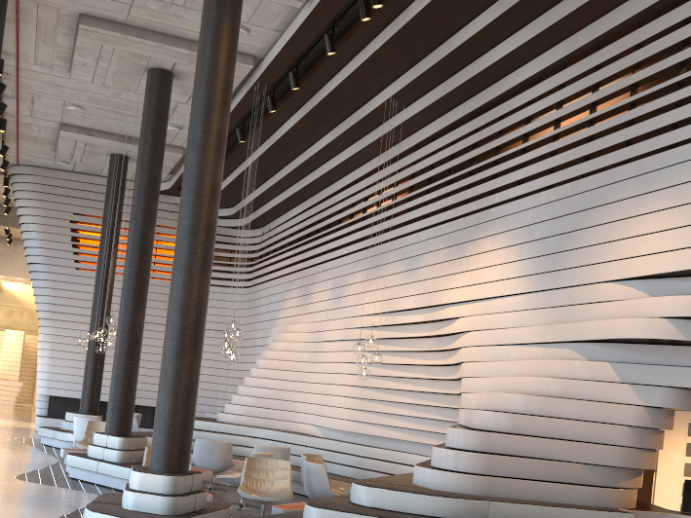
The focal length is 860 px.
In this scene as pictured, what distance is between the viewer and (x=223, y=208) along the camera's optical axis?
2062cm

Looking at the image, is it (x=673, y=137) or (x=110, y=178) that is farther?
(x=110, y=178)

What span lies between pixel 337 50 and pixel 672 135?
16.7 feet

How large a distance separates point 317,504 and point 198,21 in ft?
23.2

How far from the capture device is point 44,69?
13678 mm

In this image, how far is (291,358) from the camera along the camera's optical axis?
15.5m

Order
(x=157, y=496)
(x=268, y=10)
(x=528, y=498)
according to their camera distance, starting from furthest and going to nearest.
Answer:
(x=268, y=10)
(x=157, y=496)
(x=528, y=498)

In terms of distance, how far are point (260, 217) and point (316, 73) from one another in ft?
25.0

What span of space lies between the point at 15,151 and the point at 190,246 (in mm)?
12441

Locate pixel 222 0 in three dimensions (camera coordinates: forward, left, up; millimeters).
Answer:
(8489, 1167, 2426)

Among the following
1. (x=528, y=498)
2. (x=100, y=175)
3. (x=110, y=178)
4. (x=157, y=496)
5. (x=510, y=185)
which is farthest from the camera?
(x=100, y=175)

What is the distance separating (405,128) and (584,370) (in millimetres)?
5551

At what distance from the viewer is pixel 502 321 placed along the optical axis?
30.5 feet

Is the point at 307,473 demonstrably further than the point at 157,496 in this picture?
Yes

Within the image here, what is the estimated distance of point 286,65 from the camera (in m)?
12.0

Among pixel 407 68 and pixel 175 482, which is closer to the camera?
pixel 175 482

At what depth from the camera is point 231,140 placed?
16175 millimetres

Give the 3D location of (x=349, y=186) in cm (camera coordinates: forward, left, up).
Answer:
(1507, -6, 123)

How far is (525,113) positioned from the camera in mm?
9741

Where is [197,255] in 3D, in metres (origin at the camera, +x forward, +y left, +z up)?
(8.10, 1.39, 0.03)

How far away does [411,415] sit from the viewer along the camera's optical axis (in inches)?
474

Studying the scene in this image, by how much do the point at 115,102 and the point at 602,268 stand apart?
979 cm

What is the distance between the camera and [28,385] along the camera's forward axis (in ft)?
121
